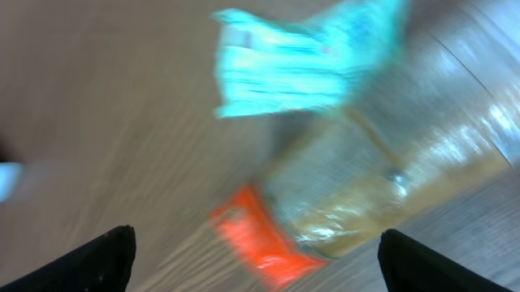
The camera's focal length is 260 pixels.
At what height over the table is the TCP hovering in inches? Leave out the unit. 5.0
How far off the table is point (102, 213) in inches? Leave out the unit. 0.0
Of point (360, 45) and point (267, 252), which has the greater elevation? point (267, 252)
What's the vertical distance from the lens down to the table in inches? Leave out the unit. 8.2
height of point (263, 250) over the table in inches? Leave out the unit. 1.6
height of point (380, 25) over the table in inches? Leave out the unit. 0.7
